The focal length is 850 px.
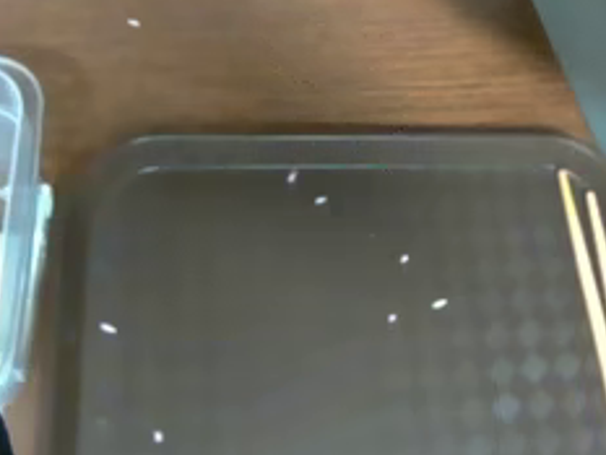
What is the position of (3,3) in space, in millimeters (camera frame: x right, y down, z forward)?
(-157, -120, 462)

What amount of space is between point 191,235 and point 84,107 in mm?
89

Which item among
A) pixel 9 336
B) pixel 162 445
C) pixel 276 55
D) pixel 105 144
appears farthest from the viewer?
pixel 276 55

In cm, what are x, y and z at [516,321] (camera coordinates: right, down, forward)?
(11.0, 4.8, 43.0)

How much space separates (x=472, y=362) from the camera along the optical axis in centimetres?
42.0

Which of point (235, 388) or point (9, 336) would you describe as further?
point (235, 388)

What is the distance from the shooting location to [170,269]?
0.420 metres

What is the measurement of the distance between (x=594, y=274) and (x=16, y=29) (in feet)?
1.087

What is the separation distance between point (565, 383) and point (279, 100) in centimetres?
21.1

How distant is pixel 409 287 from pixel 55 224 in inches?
6.81

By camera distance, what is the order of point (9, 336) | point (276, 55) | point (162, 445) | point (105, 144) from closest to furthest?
point (9, 336), point (162, 445), point (105, 144), point (276, 55)

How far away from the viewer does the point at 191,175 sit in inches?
17.17

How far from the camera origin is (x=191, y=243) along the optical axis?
16.76 inches

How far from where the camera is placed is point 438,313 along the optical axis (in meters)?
0.427

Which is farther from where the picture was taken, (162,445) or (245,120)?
(245,120)

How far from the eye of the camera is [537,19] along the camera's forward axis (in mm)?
501

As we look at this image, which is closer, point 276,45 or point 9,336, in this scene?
point 9,336

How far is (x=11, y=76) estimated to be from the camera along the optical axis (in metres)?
0.339

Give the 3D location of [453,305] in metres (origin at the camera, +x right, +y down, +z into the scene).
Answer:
(0.078, 0.039, 0.429)

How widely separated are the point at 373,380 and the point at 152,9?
9.20 inches

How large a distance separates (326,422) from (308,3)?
23.4cm

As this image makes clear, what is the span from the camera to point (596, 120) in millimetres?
468

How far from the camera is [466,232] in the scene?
44.3cm
